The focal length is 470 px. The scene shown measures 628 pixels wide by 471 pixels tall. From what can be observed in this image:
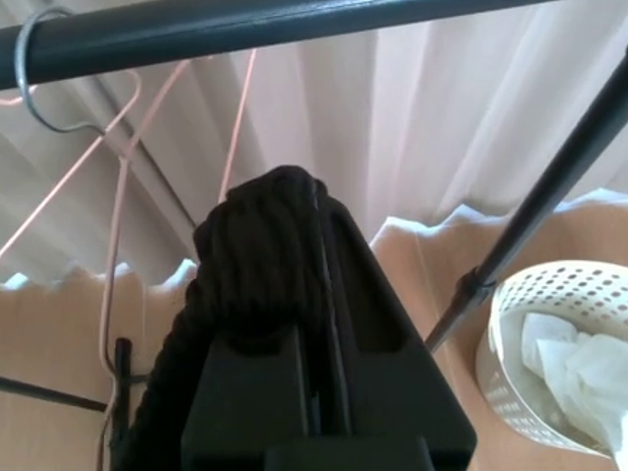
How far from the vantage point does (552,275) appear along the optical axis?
1093 millimetres

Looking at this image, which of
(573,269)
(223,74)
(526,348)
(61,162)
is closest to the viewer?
(223,74)

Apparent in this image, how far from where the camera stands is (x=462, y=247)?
1.419 meters

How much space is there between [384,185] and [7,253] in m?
1.009

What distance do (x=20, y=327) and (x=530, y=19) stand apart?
154.3cm

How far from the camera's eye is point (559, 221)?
4.745 ft

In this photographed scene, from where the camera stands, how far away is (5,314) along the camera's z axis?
4.655 feet

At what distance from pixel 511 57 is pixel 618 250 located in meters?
0.854

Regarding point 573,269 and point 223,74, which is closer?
point 223,74

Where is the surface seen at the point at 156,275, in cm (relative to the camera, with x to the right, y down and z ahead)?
(-46.0, 11.6, 133.6)

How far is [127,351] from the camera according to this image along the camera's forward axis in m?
1.326

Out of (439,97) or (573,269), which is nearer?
(439,97)

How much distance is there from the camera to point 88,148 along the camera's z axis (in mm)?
855

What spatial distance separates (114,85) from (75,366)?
0.987 meters

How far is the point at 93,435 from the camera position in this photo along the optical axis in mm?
1250

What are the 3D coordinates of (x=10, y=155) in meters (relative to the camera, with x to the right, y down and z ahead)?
(-0.571, -0.151, 0.825)

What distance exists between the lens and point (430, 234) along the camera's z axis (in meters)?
1.442

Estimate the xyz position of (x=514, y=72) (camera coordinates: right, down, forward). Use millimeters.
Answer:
(351, -287, 861)

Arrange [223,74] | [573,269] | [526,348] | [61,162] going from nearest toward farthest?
[223,74], [61,162], [573,269], [526,348]

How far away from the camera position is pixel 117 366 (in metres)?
1.295

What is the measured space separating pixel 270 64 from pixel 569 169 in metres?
0.576

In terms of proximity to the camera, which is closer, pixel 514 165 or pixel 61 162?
pixel 61 162

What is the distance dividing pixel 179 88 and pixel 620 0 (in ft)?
2.231
